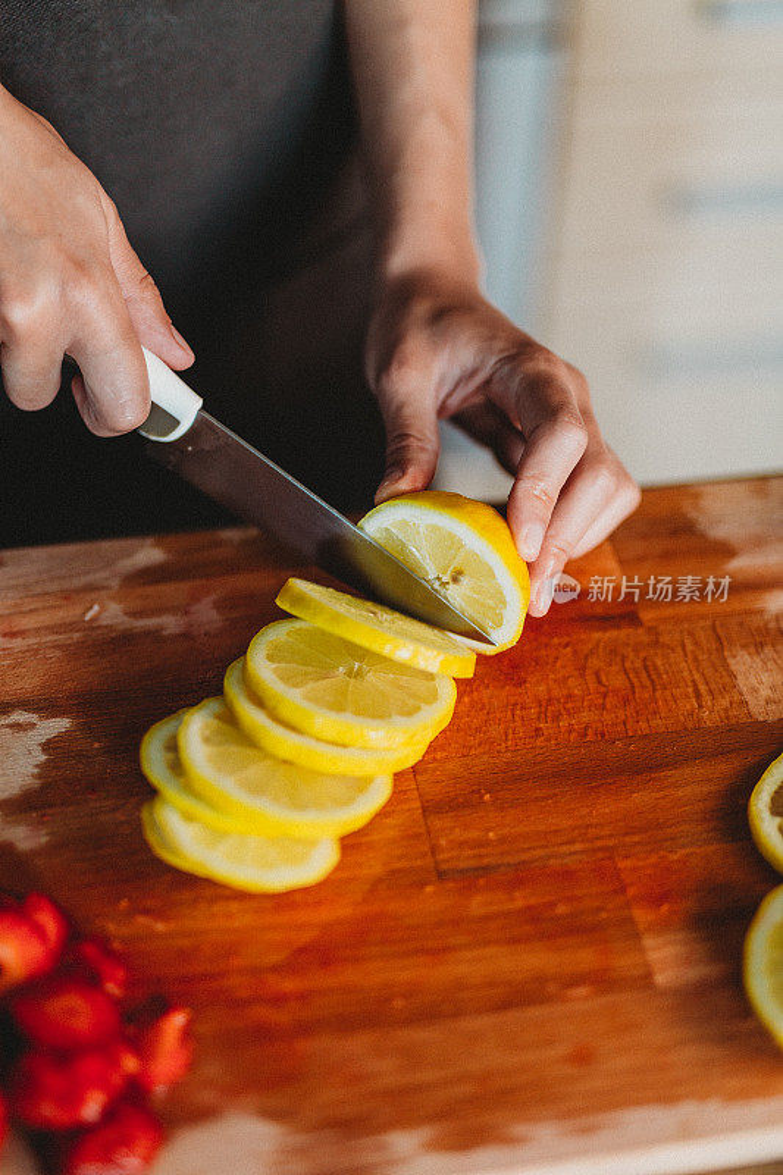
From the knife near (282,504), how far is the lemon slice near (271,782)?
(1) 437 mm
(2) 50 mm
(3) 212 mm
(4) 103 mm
(4) 103 mm
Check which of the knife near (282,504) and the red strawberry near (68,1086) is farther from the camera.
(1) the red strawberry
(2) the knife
(2) the knife
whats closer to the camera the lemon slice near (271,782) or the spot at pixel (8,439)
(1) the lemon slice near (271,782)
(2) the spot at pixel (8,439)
(1) the lemon slice near (271,782)
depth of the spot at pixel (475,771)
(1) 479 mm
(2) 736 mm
(1) 479 mm
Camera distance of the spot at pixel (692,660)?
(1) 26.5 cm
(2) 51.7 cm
(2) 51.7 cm
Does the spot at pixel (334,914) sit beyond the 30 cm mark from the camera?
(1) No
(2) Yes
(2) Yes
